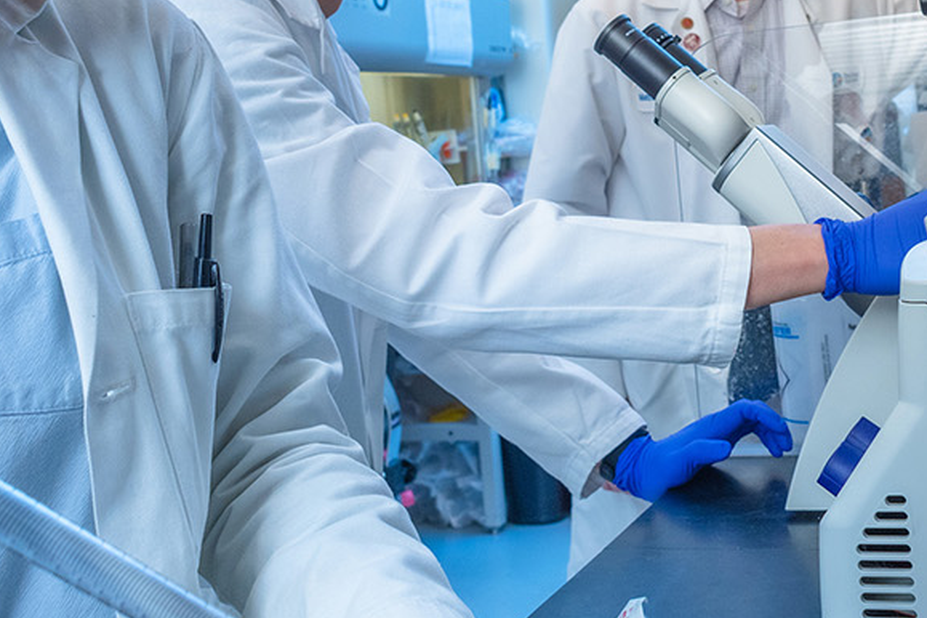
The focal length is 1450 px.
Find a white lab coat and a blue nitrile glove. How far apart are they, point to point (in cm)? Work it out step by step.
White lab coat: pixel (439, 229), depth ≈ 105.0 cm
Blue nitrile glove: pixel (695, 447), depth ≈ 112.9 cm
Gap in the image plane ≈ 25.7 cm
Depth gap = 112.9 − 105.0 = 7.9 cm
Distance = √(gap in the image plane² + depth gap²) = √(25.7² + 7.9²) = 26.9 cm
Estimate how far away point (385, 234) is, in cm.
105.0
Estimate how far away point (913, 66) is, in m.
1.367
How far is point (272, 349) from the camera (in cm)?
85.5
